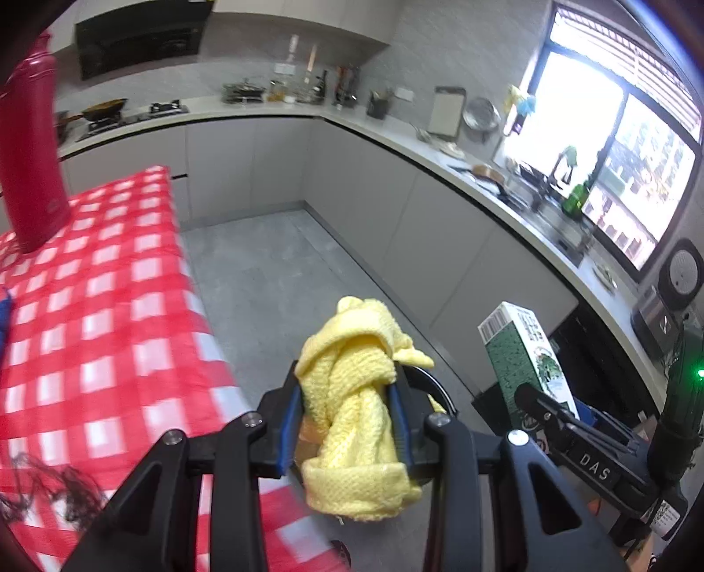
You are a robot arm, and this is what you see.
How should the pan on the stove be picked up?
By its handle, carefully
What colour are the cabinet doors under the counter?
Grey
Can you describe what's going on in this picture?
A black gripper holds a bunched-up yellow cloth in a kitchen, beside a table with a checked cover and near a long counter under a window.
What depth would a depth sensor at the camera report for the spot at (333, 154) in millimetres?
1527
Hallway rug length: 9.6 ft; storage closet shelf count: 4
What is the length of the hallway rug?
The hallway rug is 9.6 ft long.
